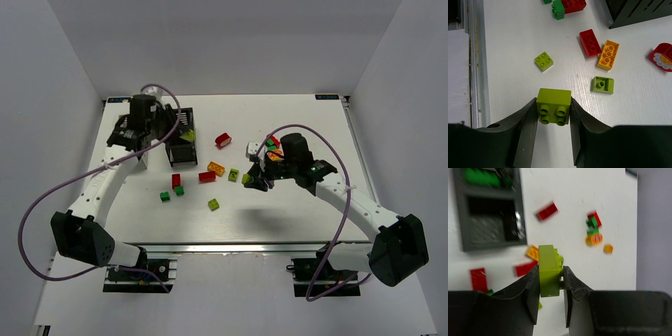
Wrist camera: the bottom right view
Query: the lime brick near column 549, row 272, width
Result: It's about 0.022 m across.
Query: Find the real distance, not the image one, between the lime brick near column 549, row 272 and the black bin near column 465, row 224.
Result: Roughly 0.167 m in a straight line.
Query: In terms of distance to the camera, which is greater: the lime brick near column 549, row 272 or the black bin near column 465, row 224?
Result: I think the black bin.
